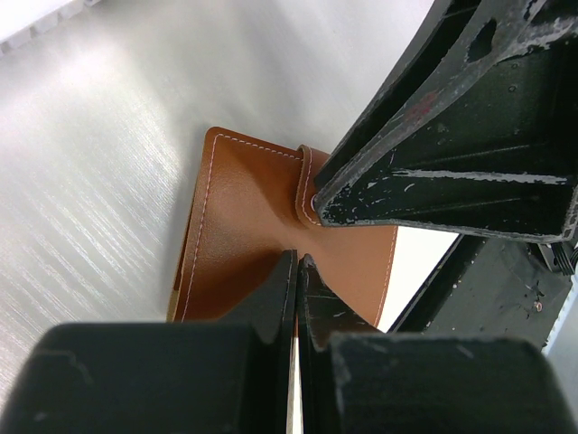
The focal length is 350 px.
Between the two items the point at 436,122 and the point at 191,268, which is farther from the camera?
the point at 191,268

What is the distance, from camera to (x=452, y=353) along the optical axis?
0.032 meters

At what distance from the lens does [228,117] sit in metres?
0.151

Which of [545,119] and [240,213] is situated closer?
[545,119]

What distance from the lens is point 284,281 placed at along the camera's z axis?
107 millimetres

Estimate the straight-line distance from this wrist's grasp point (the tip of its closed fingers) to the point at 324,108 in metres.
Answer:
0.080

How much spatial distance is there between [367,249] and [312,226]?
34mm

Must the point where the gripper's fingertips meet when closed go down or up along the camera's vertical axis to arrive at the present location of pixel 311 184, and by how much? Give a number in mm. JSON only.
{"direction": "up", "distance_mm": 33}

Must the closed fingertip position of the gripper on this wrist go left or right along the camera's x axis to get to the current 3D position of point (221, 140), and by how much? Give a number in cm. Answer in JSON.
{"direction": "left", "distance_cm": 2.9}

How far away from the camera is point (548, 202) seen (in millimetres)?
107

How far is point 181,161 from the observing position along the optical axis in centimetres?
14.1

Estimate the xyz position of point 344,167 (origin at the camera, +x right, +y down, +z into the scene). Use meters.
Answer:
(0.018, -0.017, 0.122)

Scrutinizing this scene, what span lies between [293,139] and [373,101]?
0.171 ft

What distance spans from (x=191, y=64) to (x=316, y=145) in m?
0.067

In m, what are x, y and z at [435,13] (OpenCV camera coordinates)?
(0.043, -0.062, 0.106)

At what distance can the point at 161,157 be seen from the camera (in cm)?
13.7

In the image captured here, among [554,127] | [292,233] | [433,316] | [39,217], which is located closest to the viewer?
[554,127]

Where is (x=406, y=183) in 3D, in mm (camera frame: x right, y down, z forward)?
(38, -12, 118)

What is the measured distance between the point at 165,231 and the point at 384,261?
0.346 feet

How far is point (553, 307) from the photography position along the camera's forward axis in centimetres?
28.3

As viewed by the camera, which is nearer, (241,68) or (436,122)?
(436,122)

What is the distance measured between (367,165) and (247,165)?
0.052 metres

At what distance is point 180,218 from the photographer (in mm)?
141

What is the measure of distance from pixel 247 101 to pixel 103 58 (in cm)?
5.7

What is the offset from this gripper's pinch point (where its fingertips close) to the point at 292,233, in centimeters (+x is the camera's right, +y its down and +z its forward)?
(-0.2, -1.2, 0.3)

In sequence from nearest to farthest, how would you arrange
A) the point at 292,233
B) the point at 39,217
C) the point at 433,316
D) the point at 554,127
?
the point at 554,127
the point at 39,217
the point at 292,233
the point at 433,316

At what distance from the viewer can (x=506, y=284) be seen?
254mm
